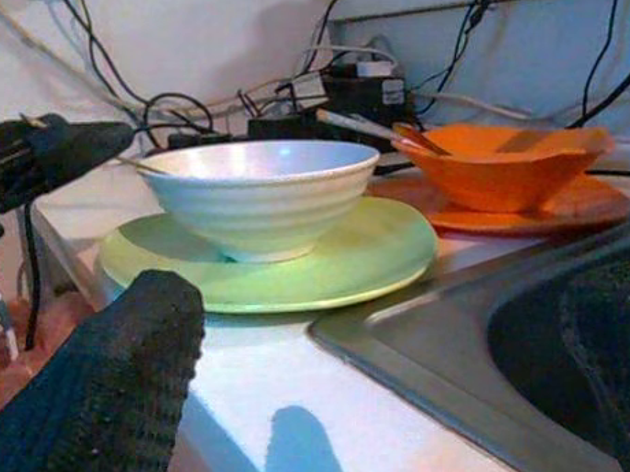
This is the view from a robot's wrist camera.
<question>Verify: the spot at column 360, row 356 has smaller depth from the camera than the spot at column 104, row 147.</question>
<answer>yep</answer>
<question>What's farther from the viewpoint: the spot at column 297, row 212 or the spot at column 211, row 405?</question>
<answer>the spot at column 297, row 212</answer>
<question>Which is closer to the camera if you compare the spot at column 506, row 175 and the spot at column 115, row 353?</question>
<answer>the spot at column 115, row 353</answer>
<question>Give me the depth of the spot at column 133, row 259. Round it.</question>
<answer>36 centimeters</answer>
